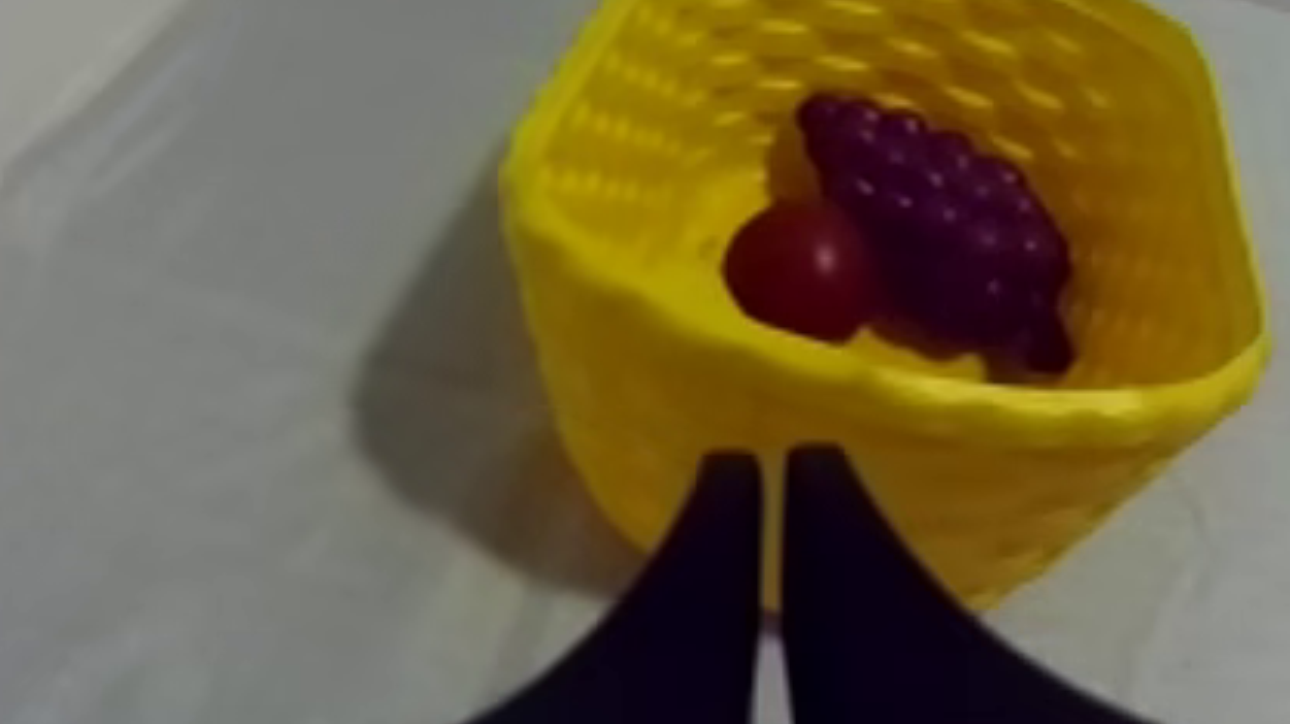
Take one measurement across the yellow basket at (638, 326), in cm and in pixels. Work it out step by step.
True span: about 19.0 cm
Edge pixels: (502, 182), (1266, 317)
Span in the image = sqrt((1266 - 502)^2 + (317 - 182)^2) = 776 px
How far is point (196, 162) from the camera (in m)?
0.454
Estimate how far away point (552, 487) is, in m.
0.344
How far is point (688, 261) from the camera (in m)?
0.417
